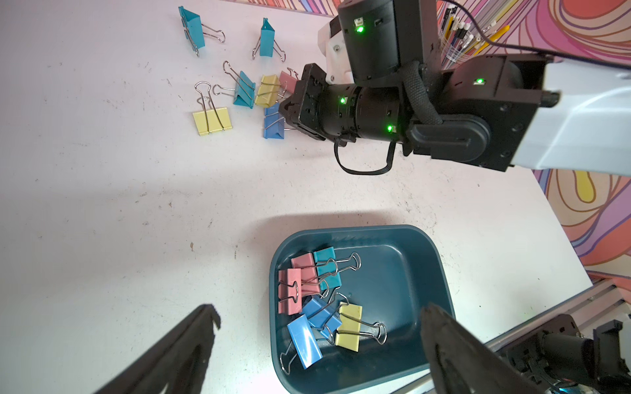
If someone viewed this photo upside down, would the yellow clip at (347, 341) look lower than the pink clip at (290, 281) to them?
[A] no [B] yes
A
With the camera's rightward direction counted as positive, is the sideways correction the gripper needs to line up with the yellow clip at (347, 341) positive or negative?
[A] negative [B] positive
B
